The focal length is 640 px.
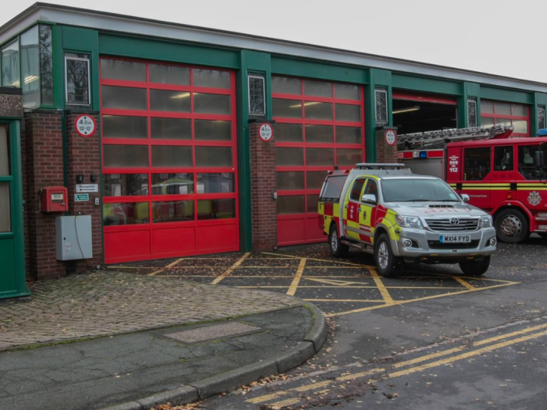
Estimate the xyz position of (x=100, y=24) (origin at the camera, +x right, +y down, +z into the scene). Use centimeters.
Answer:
(-381, -400, 1439)

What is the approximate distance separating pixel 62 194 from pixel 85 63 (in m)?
3.11

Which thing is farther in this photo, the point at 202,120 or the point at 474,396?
the point at 202,120

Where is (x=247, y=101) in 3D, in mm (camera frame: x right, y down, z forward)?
(-671, -2696, 16794)

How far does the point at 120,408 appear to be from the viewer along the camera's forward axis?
17.3ft

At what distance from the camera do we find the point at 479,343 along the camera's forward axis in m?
7.32

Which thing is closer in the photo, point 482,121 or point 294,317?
point 294,317

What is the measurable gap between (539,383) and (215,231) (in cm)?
1142

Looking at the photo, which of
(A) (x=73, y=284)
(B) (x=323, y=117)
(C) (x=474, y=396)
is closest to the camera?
(C) (x=474, y=396)

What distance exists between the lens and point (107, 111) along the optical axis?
48.3 ft

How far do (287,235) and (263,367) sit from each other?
38.2 feet

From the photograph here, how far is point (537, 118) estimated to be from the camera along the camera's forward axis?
25635 millimetres

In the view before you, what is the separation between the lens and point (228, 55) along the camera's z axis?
16.6 metres

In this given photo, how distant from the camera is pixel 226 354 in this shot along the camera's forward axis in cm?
677

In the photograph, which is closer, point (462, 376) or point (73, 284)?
point (462, 376)

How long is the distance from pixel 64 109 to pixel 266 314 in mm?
7332

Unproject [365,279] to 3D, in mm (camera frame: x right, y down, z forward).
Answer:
(1750, 1432, 12274)

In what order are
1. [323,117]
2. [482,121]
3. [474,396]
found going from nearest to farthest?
[474,396] < [323,117] < [482,121]

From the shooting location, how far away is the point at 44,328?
832cm

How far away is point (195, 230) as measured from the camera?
1609cm

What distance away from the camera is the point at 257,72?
1697cm

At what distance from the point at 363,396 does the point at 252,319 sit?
3076 millimetres

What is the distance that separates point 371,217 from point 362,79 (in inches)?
301
